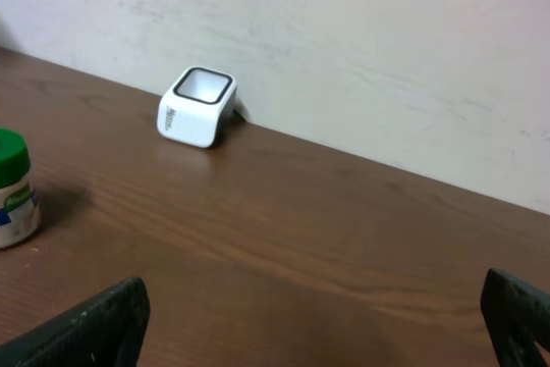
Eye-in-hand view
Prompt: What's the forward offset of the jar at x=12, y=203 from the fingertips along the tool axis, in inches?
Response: 6.0 in.

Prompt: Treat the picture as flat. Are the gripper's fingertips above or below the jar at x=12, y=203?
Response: Below.

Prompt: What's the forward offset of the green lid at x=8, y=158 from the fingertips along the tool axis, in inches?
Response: 6.2 in.

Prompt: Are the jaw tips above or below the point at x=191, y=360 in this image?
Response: Above.

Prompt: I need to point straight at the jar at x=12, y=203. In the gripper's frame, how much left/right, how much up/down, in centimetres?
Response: Left by 23.4 cm, then down by 5.1 cm.

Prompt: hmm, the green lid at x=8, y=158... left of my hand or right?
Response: Left.

